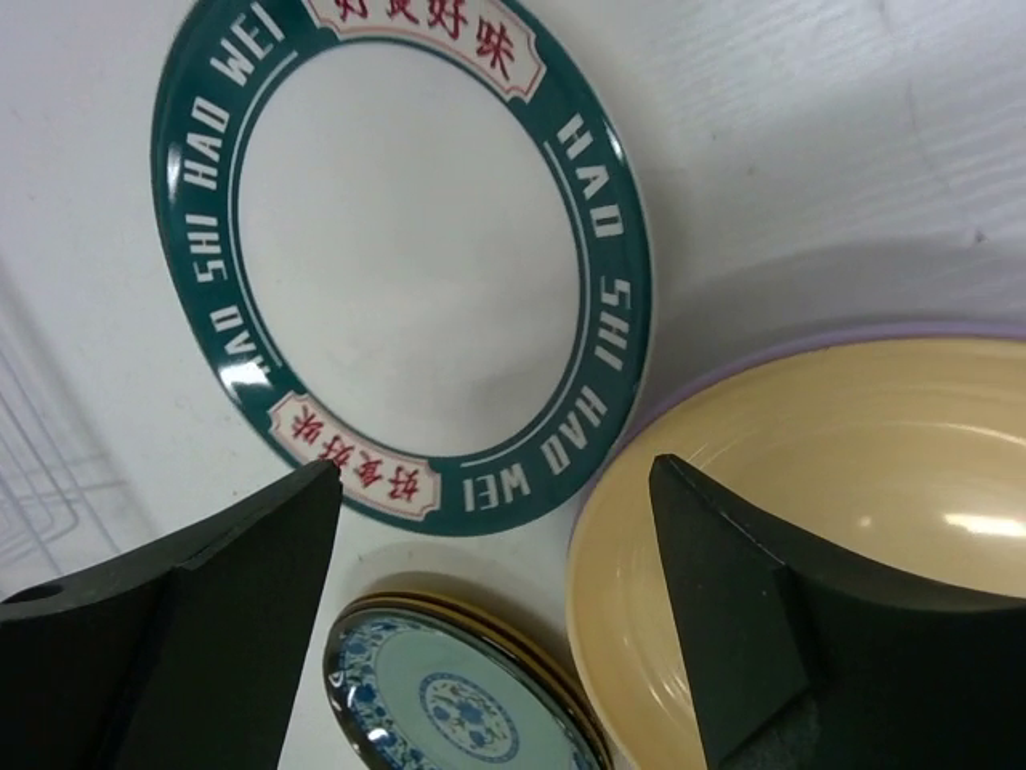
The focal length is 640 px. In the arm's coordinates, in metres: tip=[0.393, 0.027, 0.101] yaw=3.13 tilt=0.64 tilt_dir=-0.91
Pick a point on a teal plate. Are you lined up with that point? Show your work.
Teal plate: pixel (425, 697)
Going straight down, the gripper lands at: (579, 386)
Gap right in the picture ≈ -0.078 m
Gap up in the picture ≈ -0.176 m
Picture right, in the arm's axes = (cos(yaw), sin(yaw)) = (cos(3.13), sin(3.13)) = (-1.000, 0.012)
Picture up, in the arm's axes = (-sin(yaw), cos(yaw)) = (-0.012, -1.000)
Move = gap right × picture right + gap up × picture up = -0.078 × (-1.000, 0.012) + (-0.176) × (-0.012, -1.000) = (0.080, 0.175) m
New position = tip + move = (0.393, 0.027) + (0.080, 0.175) = (0.473, 0.202) m
Length of the move = √(0.080² + 0.175²) = 0.192 m
Lined up (within 0.02 m)? 0.192 ≥ 0.02, so no
